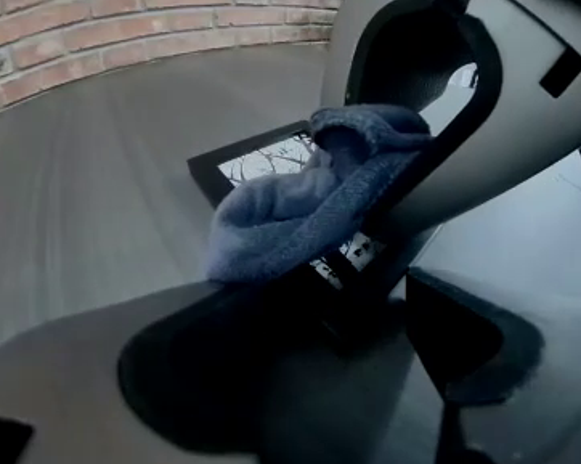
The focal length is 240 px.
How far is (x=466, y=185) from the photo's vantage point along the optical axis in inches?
2.90

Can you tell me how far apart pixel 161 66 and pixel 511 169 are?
60.4cm

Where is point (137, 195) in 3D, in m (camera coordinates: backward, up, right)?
(-0.161, 0.020, -0.109)

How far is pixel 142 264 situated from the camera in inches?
5.01

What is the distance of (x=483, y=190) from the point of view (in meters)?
0.07

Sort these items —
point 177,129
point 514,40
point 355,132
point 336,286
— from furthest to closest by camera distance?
point 177,129 > point 336,286 > point 355,132 > point 514,40

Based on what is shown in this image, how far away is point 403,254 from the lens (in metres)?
0.12

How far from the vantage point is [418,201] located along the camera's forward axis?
91 millimetres

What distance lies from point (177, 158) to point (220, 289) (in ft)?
0.55

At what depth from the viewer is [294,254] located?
0.318ft

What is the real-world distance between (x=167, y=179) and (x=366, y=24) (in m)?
0.17

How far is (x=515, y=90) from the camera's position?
46 millimetres

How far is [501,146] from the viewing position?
5.8 centimetres

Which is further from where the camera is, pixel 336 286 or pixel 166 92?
pixel 166 92

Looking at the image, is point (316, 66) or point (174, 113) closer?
point (174, 113)

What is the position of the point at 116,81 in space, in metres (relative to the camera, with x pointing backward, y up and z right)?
(-0.360, 0.255, -0.347)

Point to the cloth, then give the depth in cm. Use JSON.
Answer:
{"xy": [296, 199], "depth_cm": 10.4}

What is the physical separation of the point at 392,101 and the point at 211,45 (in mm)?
642
